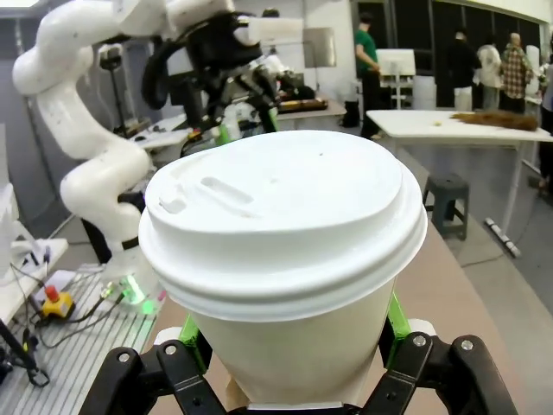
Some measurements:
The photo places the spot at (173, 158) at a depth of 2.3 metres.
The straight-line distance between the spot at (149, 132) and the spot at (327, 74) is 4.4 metres.
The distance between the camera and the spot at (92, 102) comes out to 3.5 metres.
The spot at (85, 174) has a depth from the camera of 0.6 metres.
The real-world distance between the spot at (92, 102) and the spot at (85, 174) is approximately 3.8 metres.
